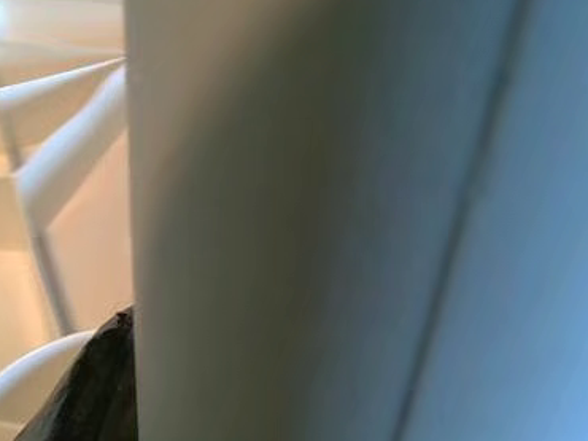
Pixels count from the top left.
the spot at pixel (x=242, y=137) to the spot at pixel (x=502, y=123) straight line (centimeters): 2
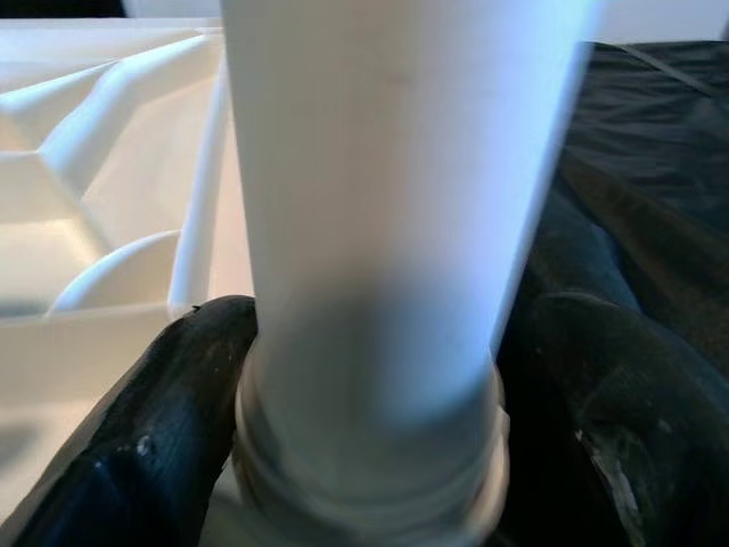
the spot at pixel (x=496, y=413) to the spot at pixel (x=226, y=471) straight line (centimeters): 4
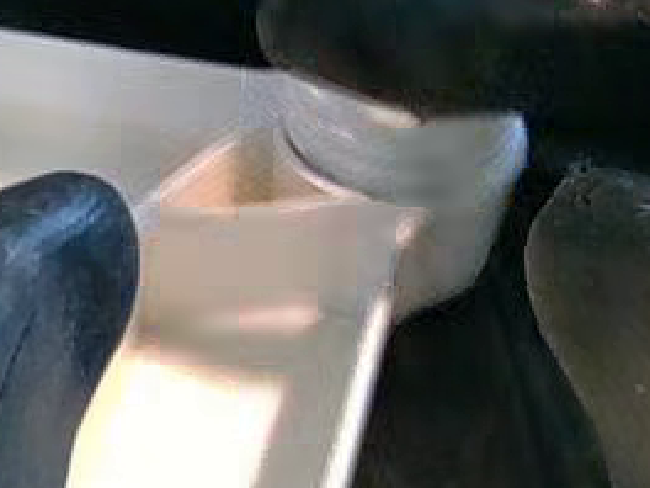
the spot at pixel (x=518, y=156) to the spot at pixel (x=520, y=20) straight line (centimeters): 7
